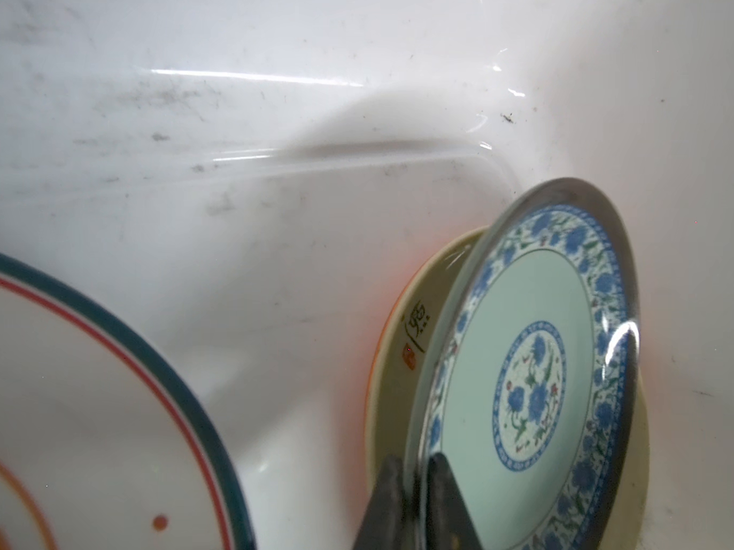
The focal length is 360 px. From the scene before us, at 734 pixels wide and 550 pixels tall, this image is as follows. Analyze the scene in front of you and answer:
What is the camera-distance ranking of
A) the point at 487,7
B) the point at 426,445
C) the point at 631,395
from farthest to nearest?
the point at 631,395 → the point at 487,7 → the point at 426,445

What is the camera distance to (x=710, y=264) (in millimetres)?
144

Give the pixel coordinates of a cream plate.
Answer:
[394,390]

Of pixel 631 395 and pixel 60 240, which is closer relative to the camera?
pixel 60 240

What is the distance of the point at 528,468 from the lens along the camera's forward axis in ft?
0.459

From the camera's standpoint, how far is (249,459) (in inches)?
4.79

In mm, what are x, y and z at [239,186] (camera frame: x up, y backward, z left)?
(29, -133, 43)

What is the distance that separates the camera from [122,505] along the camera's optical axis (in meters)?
0.095

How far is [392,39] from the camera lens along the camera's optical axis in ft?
0.457

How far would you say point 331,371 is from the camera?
0.136 m

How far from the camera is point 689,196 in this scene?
0.479ft

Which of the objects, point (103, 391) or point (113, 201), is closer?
point (103, 391)

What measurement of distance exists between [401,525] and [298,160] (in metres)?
0.116

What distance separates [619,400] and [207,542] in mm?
175

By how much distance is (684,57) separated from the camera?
5.34 inches

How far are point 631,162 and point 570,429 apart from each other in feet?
0.410

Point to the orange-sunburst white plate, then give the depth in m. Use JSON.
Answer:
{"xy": [41, 423], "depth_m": 0.093}

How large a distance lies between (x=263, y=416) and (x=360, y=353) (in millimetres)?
38

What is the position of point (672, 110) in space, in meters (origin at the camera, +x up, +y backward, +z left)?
(0.070, -0.144, -0.138)
